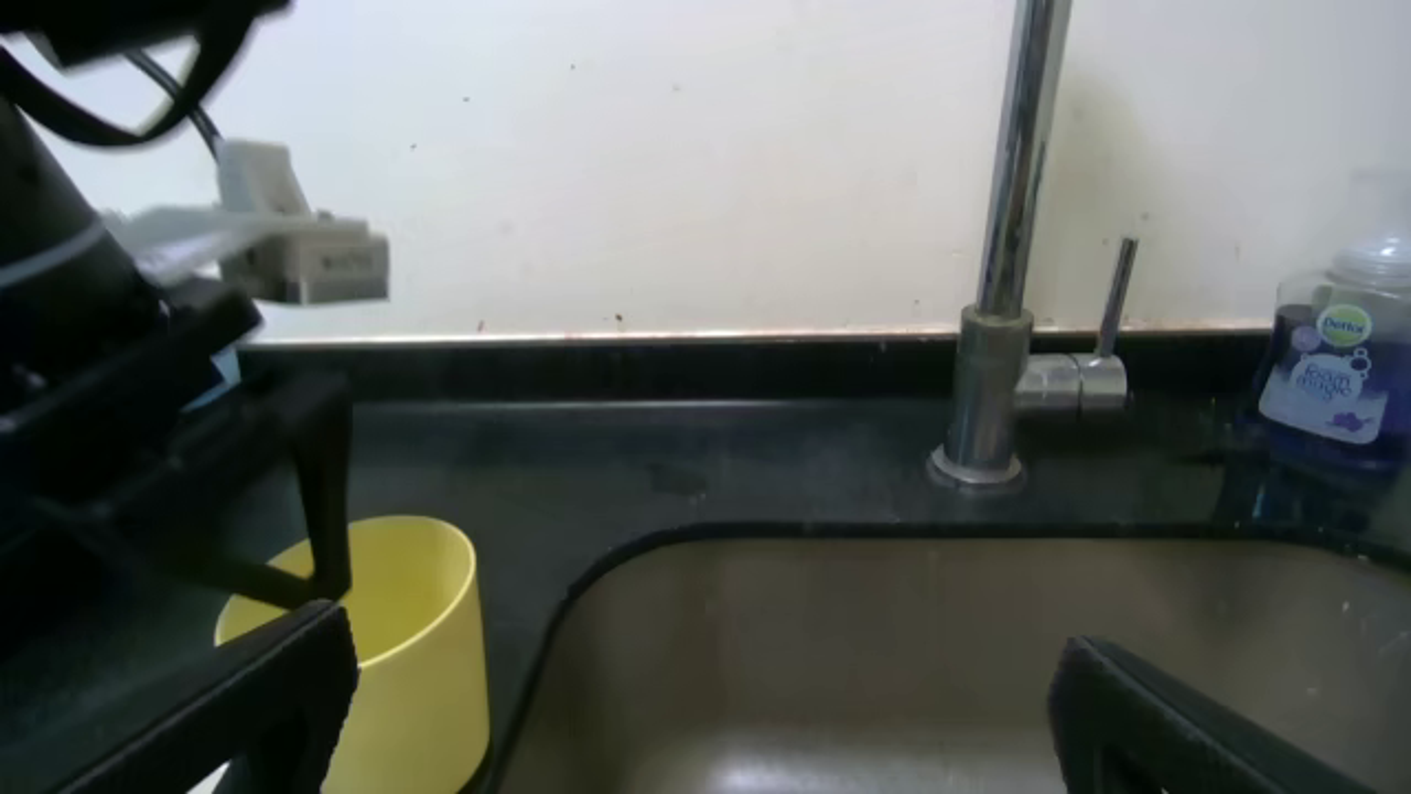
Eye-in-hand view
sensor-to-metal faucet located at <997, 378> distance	39 centimeters
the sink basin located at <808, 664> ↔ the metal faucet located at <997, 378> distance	20 centimeters
